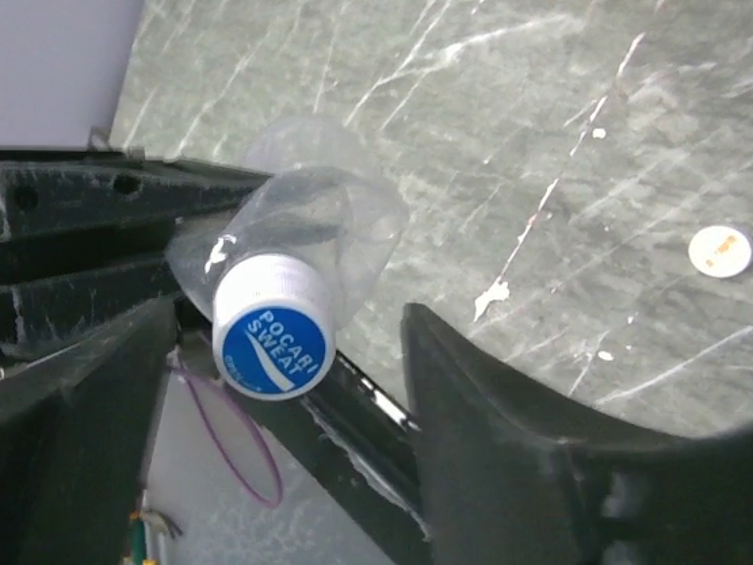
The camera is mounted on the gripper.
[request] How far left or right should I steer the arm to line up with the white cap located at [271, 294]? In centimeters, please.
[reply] 0.3cm left.
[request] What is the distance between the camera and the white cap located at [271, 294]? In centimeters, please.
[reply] 13.5cm.
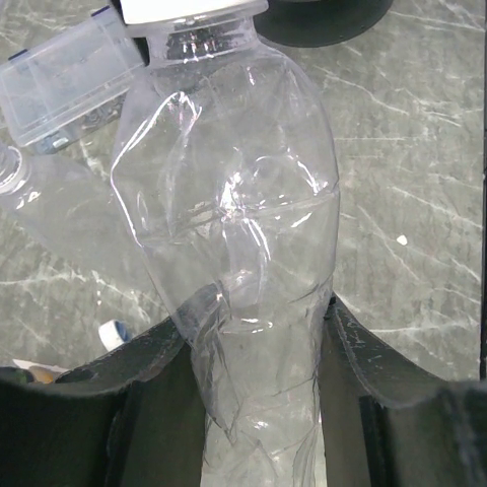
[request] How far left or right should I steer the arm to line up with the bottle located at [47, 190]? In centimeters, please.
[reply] 15.2cm left.
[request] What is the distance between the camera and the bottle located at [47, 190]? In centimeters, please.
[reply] 28.5cm.
